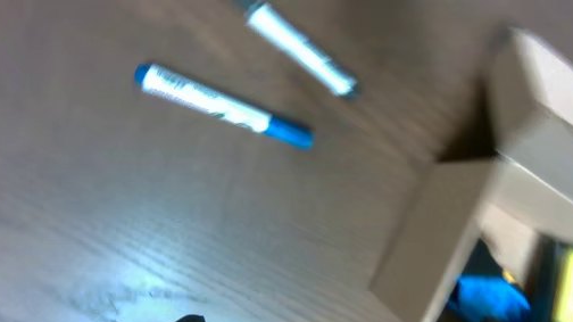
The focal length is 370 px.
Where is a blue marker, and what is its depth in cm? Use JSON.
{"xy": [164, 83], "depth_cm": 27.4}
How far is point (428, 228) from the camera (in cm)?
30.1
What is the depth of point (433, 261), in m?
0.27
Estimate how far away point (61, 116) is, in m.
0.27
